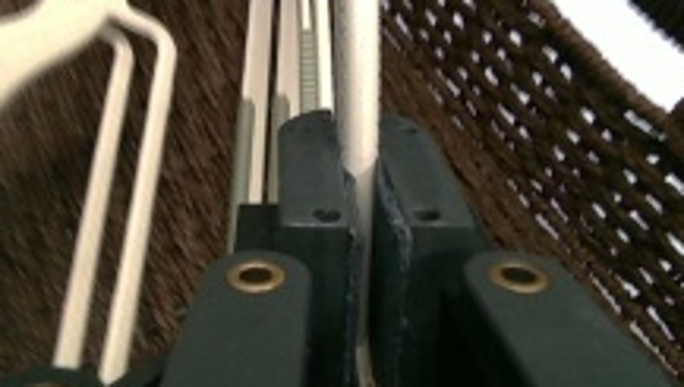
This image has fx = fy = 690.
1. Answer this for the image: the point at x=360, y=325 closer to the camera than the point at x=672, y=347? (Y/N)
Y
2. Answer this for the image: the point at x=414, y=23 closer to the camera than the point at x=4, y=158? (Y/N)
N
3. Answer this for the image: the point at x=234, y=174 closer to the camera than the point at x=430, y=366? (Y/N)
N
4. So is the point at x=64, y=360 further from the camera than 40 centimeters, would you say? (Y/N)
N
